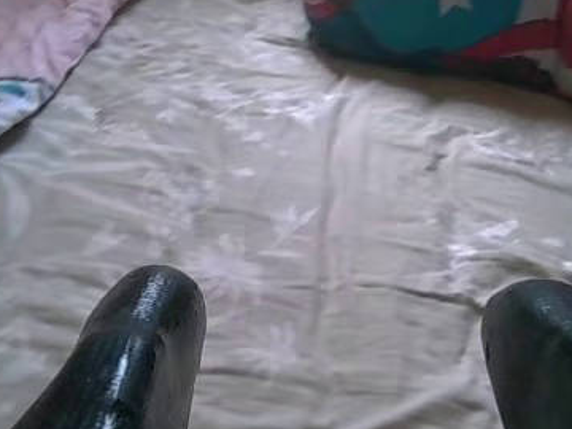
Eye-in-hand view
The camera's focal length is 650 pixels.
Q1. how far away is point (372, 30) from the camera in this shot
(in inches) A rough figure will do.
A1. Approximately 38 in.

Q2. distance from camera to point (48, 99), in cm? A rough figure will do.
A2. Approximately 76 cm.

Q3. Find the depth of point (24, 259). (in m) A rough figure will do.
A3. Approximately 0.55 m.

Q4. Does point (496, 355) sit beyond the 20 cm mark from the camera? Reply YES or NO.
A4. NO.

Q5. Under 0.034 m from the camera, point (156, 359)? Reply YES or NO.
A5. NO.

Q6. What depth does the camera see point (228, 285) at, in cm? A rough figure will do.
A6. Approximately 57 cm.

